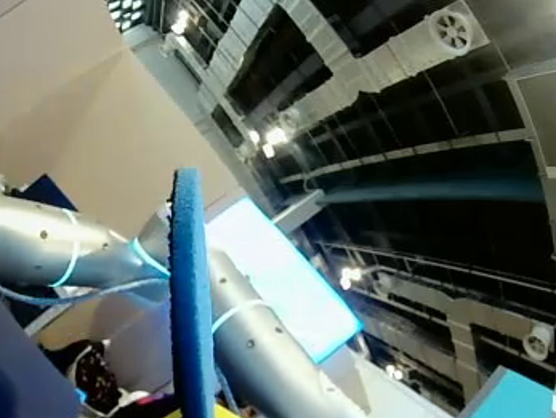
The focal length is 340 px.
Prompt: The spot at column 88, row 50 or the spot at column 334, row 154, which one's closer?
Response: The spot at column 88, row 50, it seems.

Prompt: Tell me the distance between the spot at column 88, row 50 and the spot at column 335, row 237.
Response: approx 8.48m

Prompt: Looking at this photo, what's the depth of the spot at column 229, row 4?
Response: Approximately 7.19m.

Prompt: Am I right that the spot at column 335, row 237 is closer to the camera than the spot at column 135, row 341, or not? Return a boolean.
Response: False

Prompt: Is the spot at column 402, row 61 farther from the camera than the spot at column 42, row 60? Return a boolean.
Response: True

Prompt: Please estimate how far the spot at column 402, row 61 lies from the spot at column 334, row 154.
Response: About 3.68m apart.

